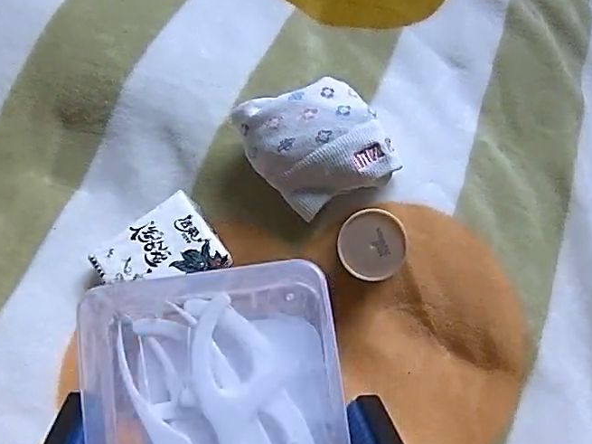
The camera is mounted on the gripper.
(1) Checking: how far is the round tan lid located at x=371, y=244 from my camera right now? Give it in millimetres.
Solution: 254
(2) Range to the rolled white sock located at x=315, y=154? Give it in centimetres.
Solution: 26.6
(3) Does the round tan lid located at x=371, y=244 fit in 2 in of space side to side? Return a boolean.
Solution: True
